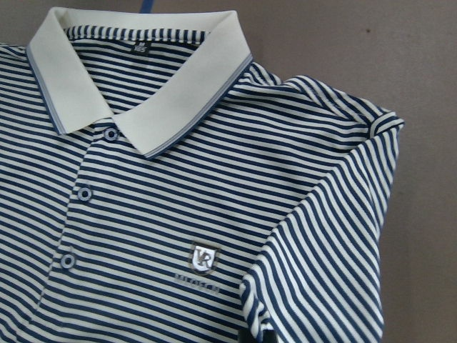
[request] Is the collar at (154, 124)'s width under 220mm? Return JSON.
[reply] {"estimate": true}
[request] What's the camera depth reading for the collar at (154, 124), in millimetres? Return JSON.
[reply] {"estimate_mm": 253}
